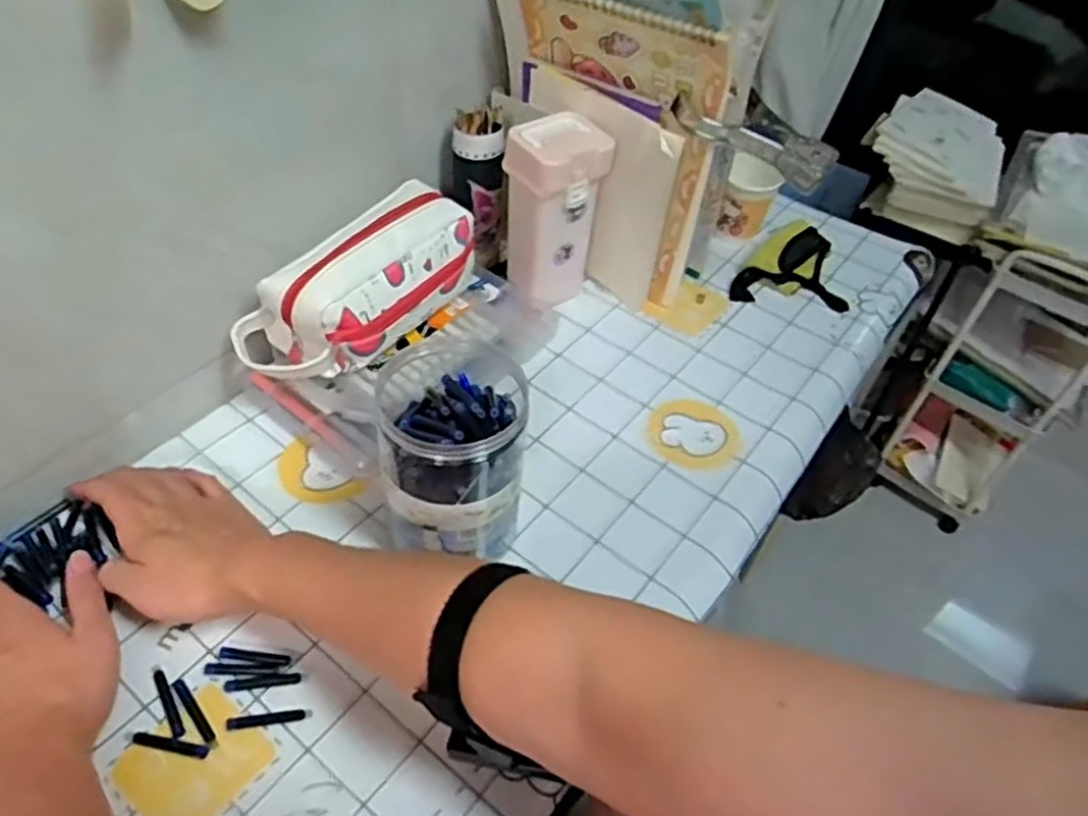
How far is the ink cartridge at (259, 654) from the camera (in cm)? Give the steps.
Edges: (217, 651), (294, 661)
True span ≈ 5.1 cm
Span in the image = √((294 − 217)² + (661 − 651)²) = 78 px
Focal length ≈ 760 px
Depth = focal length × true span ÷ span in the image = 760 × 5.1 ÷ 78 = 49.7 cm
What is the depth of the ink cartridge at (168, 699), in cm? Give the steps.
Edges: (157, 668), (179, 738)
True span ≈ 4.6 cm
Span in the image = √((179 − 157)² + (738 − 668)²) = 73 px
Depth = focal length × true span ÷ span in the image = 760 × 4.6 ÷ 73 = 47.9 cm
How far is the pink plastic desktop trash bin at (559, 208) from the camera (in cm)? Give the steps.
Edges: (574, 113), (530, 301)
True span ≈ 18.1 cm
Span in the image = √((574 − 530)² + (301 − 113)²) = 193 px
Depth = focal length × true span ÷ span in the image = 760 × 18.1 ÷ 193 = 71.3 cm
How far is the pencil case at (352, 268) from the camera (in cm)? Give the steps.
Edges: (246, 367), (471, 214)
True span ≈ 22.2 cm
Span in the image = √((471 − 246)² + (367 − 214)²) = 272 px
Depth = focal length × true span ÷ span in the image = 760 × 22.2 ÷ 272 = 62.0 cm
